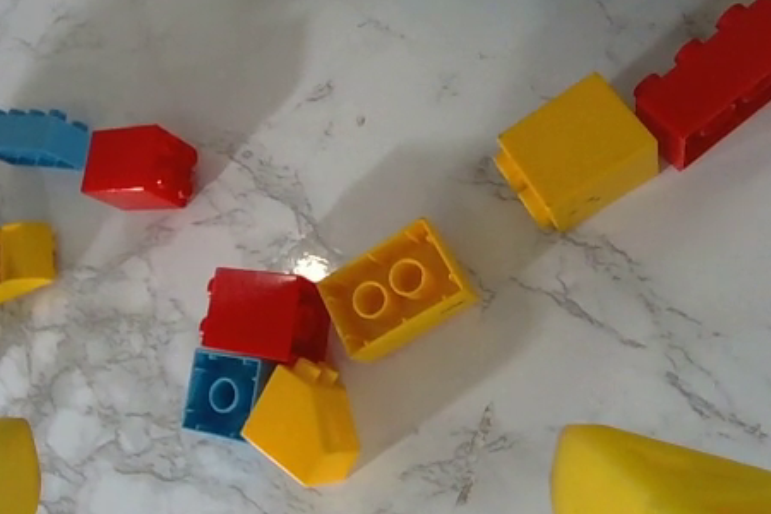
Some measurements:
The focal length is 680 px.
Question: Is the claim 'the yellow brick at [5, 264] is nearer the camera than the long red brick at [746, 76]' true?
Answer: no

Question: If I tell the robot to shift its gripper rightward in the camera frame, will that help it reach the long red brick at [746, 76]?
Answer: yes

Question: Relative to the long red brick at [746, 76], does the yellow brick at [5, 264] belong to the background or the foreground of the shot?
Answer: the background

Question: If the photo is trimmed a little at a time from the bottom, which of the yellow block at [576, 149] or the yellow brick at [5, 264] gets cut off first?
Answer: the yellow brick

Question: Which direction would be a mistaken instruction for sliding from the yellow brick at [5, 264] over to the long red brick at [746, 76] in this image, left or right?
Answer: left

Question: Which side of the yellow block at [576, 149], right or left in the camera view, faces away from the yellow brick at [5, 264]?
Answer: right

